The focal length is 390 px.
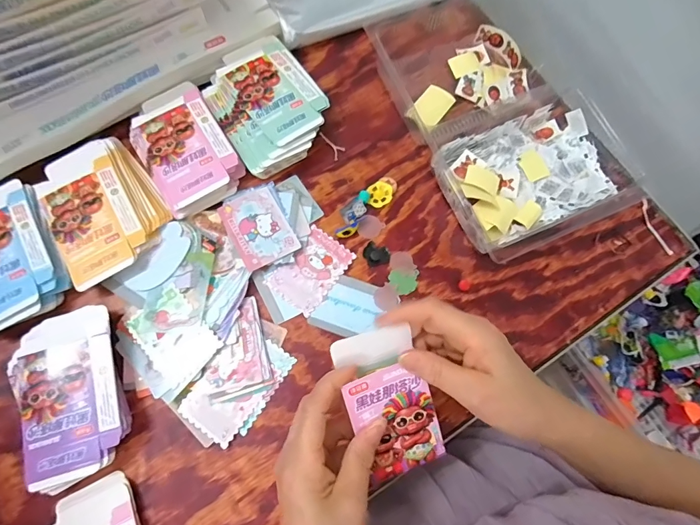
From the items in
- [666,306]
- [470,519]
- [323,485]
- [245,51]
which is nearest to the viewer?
[323,485]

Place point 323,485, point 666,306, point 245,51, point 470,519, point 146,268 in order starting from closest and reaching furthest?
point 323,485, point 470,519, point 146,268, point 245,51, point 666,306

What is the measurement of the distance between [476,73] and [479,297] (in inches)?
11.59

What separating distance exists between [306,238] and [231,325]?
0.404ft

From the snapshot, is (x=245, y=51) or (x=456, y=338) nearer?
(x=456, y=338)

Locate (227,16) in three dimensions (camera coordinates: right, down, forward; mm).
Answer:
(-149, -301, 484)

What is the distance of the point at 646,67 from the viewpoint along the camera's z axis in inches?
27.57

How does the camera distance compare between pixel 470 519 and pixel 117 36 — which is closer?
pixel 470 519

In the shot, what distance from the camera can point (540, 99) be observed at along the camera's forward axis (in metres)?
0.500

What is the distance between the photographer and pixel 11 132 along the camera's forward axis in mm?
426

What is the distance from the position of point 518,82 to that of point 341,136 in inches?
9.64

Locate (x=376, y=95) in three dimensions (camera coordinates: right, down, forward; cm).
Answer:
(3.4, -21.3, 50.5)

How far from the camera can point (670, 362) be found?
0.692m

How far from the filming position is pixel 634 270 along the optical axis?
448 mm

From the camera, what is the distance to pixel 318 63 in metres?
0.516

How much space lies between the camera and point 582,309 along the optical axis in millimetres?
435

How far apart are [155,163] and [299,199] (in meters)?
0.163

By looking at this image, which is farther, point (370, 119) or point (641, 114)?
point (641, 114)

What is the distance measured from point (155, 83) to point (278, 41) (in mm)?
156

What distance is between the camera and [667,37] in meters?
0.625

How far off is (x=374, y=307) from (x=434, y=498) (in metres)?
0.188

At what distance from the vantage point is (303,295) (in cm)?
42.6

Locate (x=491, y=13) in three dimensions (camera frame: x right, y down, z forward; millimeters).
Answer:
(350, -614, 975)
